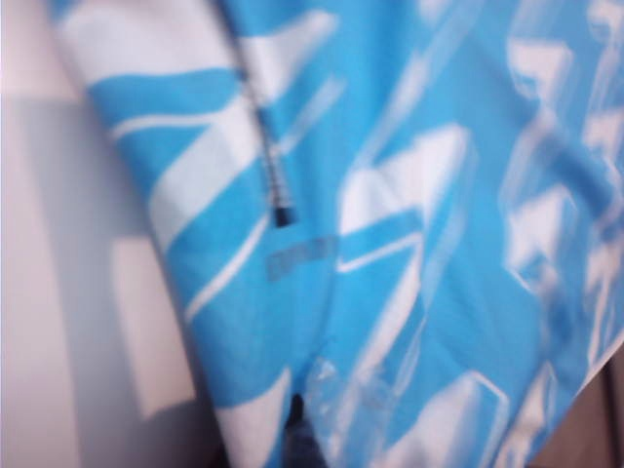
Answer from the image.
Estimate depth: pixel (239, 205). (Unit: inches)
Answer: roughly 3.6 inches
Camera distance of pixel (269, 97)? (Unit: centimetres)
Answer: roughly 10.0 centimetres
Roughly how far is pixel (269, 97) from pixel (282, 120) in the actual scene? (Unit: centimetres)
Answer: roughly 0.6 centimetres
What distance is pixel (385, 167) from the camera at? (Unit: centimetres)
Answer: roughly 12.7 centimetres
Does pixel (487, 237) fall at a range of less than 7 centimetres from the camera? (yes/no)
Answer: no
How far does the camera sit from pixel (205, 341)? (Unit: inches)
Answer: roughly 3.5 inches
